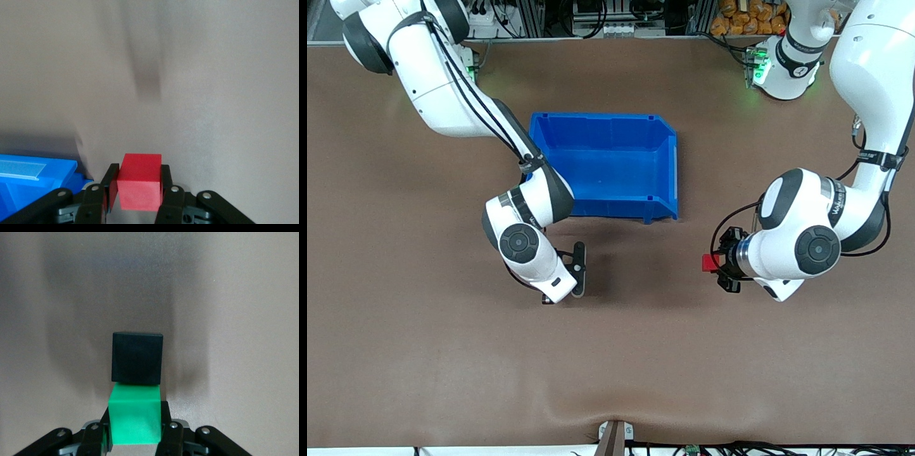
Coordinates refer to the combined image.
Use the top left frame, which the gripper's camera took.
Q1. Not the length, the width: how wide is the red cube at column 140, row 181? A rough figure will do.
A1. around 3 cm

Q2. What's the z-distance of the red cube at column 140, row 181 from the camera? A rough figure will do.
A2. around 13 cm

